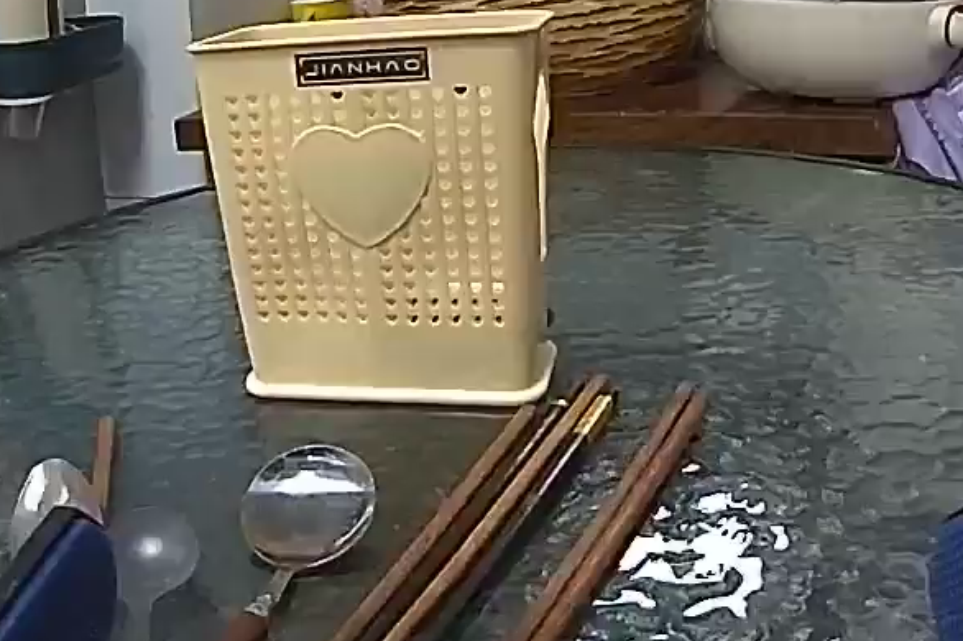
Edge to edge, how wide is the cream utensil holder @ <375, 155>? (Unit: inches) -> 5.3
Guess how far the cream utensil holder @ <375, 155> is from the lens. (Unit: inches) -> 15.3
